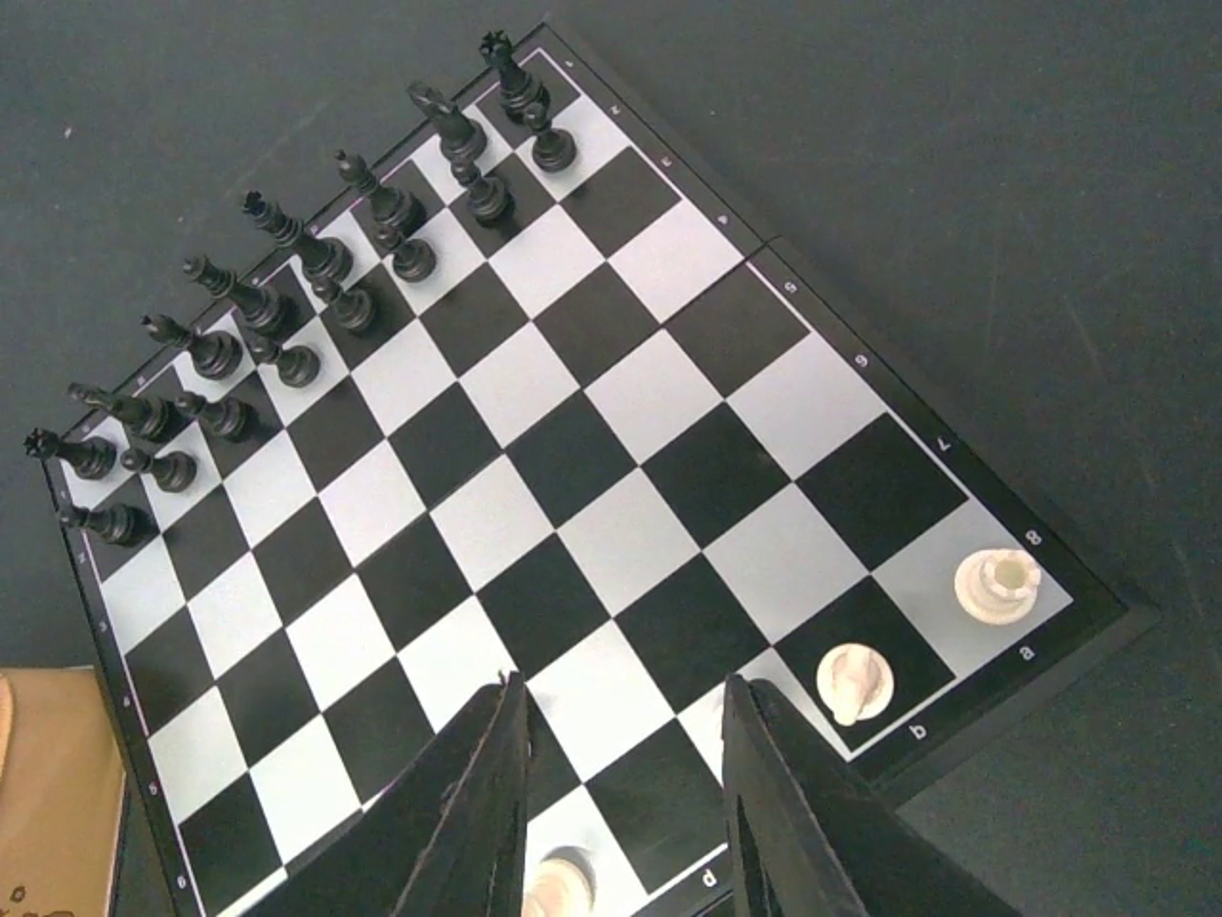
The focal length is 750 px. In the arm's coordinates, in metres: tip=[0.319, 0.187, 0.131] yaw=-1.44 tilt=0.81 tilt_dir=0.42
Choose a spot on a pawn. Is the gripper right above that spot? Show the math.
Pawn: at (172, 469)
Going straight down, the gripper lands at: (745, 713)
Error right in the picture: about -0.204 m
Error up in the picture: about 0.084 m
Picture right, in the arm's axes = (cos(yaw), sin(yaw)) = (cos(-1.44), sin(-1.44)) = (0.130, -0.991)
Picture up, in the arm's axes = (-sin(yaw), cos(yaw)) = (0.991, 0.130)
Move = error right * picture right + error up * picture up = -0.204 * (0.130, -0.991) + 0.084 * (0.991, 0.130) = (0.057, 0.213) m
New position = tip + move = (0.319, 0.187) + (0.057, 0.213) = (0.376, 0.400) m
Length of the move = sqrt(0.057^2 + 0.213^2) = 0.220 m
Lined up (within 0.02 m)? 0.220 >= 0.02, so no
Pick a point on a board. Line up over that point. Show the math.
Board: at (608, 467)
Going straight down, the gripper lands at: (745, 713)
Error right in the picture: about -0.036 m
Error up in the picture: about 0.070 m
Picture right, in the arm's axes = (cos(yaw), sin(yaw)) = (cos(-1.44), sin(-1.44)) = (0.130, -0.991)
Picture up, in the arm's axes = (-sin(yaw), cos(yaw)) = (0.991, 0.130)
Move = error right * picture right + error up * picture up = -0.036 * (0.130, -0.991) + 0.070 * (0.991, 0.130) = (0.065, 0.045) m
New position = tip + move = (0.319, 0.187) + (0.065, 0.045) = (0.384, 0.232) m
Length of the move = sqrt(0.065^2 + 0.045^2) = 0.079 m
Lined up before moving (within 0.02 m)? 0.079 >= 0.02, so no
